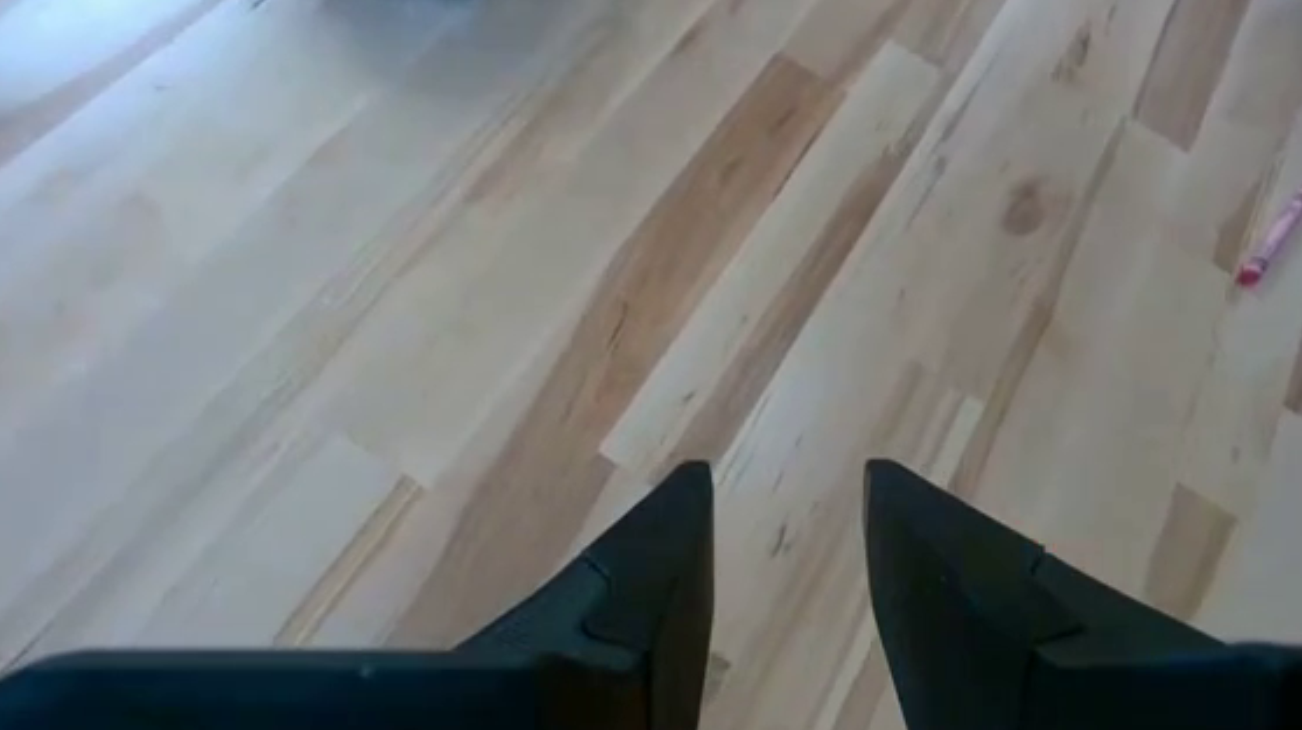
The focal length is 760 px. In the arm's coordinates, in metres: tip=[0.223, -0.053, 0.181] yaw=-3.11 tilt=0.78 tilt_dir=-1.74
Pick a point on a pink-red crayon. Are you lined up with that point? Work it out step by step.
Pink-red crayon: pixel (1251, 271)
Going straight down, the gripper lands at: (657, 621)
Error right in the image ≈ 0.305 m
Error up in the image ≈ 0.175 m
Image right, in the arm's axes = (cos(yaw), sin(yaw)) = (cos(-3.11), sin(-3.11)) = (-1.000, -0.032)
Image up, in the arm's axes = (-sin(yaw), cos(yaw)) = (0.032, -1.000)
Move = error right · image right + error up · image up = 0.305 · (-1.000, -0.032) + 0.175 · (0.032, -1.000) = (-0.299, -0.185) m
Target = tip + move = (0.223, -0.053) + (-0.299, -0.185) = (-0.076, -0.238) m
Distance to move = √((-0.299)² + (-0.185)²) = 0.352 m
Lined up (within 0.02 m)? 0.352 ≥ 0.02, so no
